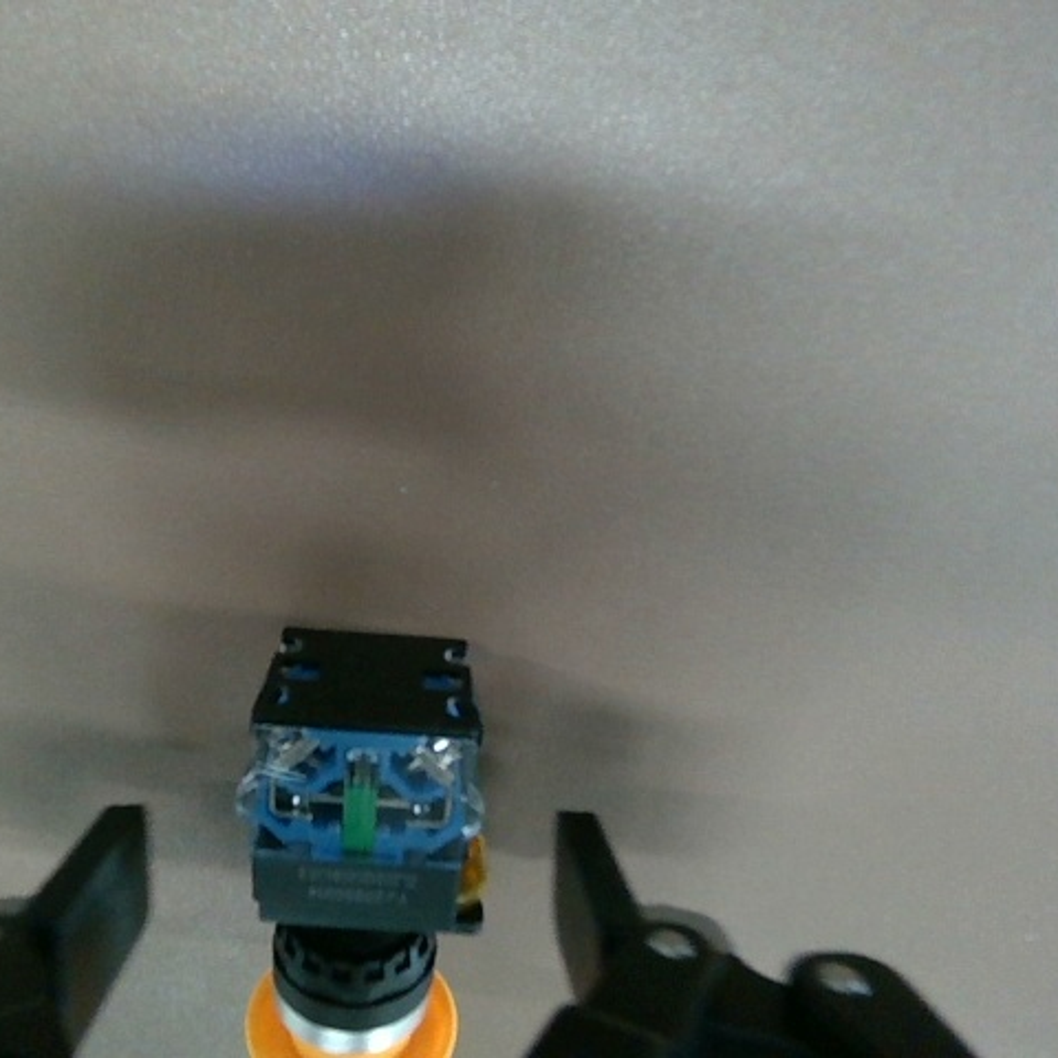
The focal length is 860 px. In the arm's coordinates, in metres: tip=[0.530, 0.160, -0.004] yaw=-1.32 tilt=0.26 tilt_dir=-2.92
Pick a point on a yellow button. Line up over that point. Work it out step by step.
Yellow button: at (360, 849)
Going straight down, the gripper lands at: (357, 842)
Offset right in the image ≈ 0.002 m
Offset up in the image ≈ 0.024 m
Image right, in the arm's axes = (cos(yaw), sin(yaw)) = (cos(-1.32), sin(-1.32)) = (0.248, -0.969)
Image up, in the arm's axes = (-sin(yaw), cos(yaw)) = (0.969, 0.248)
Move = offset right × image right + offset up × image up = 0.002 × (0.248, -0.969) + 0.024 × (0.969, 0.248) = (0.024, 0.004) m
Target = tip + move = (0.530, 0.160) + (0.024, 0.004) = (0.554, 0.164) m
Length of the move = √(0.024² + 0.004²) = 0.024 m
Lined up to begin with (within 0.02 m)? 0.024 ≥ 0.02, so no
